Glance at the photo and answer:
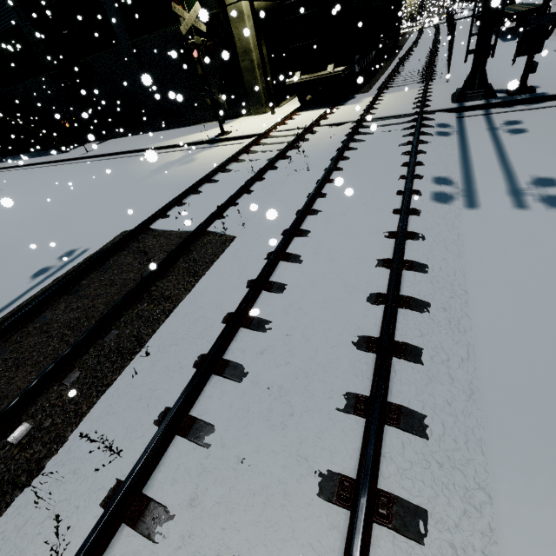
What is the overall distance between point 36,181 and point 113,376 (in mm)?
19785

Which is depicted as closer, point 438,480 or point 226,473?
point 438,480

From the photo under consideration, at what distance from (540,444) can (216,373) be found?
3363mm

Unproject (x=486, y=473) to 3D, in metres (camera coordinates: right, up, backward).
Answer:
(1.81, -1.69, -2.41)

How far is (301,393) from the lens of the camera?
318cm

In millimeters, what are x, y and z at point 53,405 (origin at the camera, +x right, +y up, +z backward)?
(-3116, -1766, -3857)

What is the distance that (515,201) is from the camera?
17.6 feet

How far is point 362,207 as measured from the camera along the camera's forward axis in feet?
20.0

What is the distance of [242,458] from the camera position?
2820 mm

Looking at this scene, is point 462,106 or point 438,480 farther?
point 462,106

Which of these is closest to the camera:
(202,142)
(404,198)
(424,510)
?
(424,510)

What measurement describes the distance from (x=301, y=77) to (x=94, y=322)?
47.9 feet

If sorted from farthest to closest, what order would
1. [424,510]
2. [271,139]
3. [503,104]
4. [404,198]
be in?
[271,139] > [503,104] > [404,198] > [424,510]

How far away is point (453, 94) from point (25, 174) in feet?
88.4

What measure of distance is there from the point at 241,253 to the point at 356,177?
3.87 m

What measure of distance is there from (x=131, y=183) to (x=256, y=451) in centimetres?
1271

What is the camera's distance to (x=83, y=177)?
50.0 ft

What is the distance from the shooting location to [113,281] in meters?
6.11

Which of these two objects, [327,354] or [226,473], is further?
[327,354]

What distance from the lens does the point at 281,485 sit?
2.54 meters

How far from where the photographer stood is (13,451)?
345 centimetres

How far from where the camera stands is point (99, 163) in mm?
17312

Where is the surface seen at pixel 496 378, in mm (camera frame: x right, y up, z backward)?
(2381, -1093, -3029)
